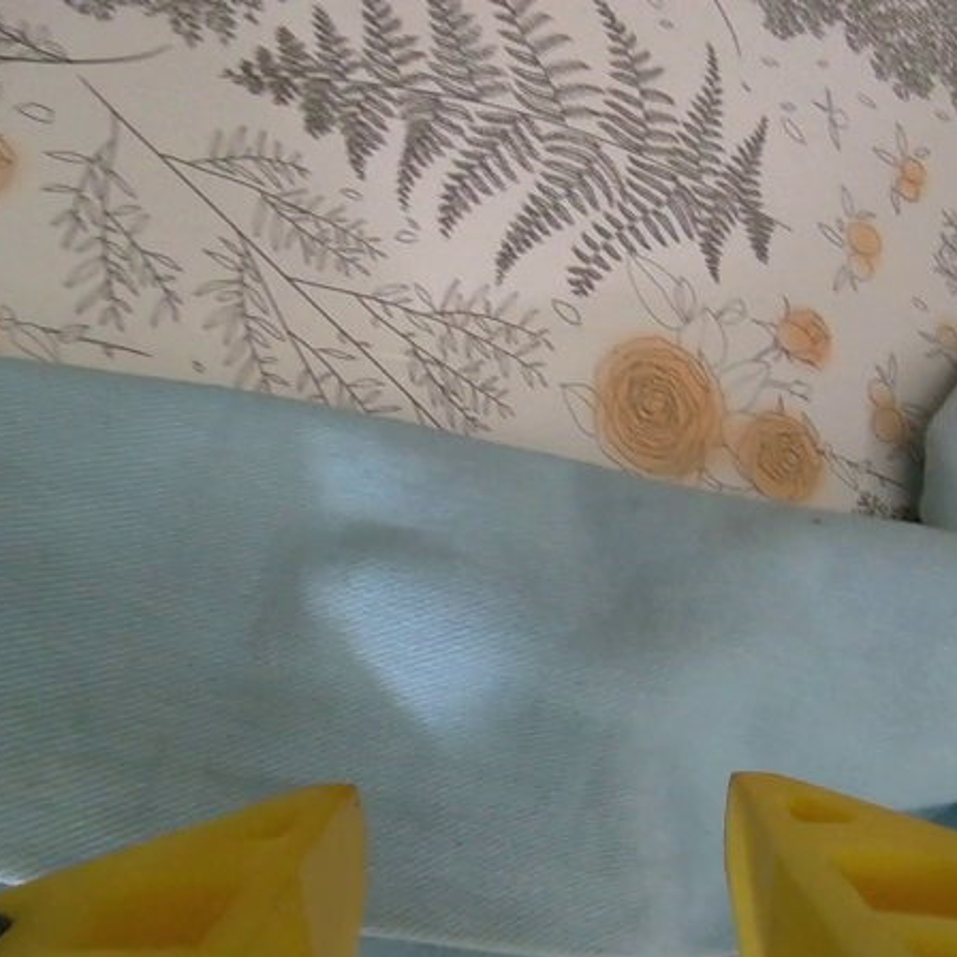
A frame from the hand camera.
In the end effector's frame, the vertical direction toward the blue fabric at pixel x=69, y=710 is down.
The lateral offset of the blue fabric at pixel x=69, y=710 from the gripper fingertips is 9.1 centimetres left.
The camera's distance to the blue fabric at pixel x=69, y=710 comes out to 16.1 centimetres.
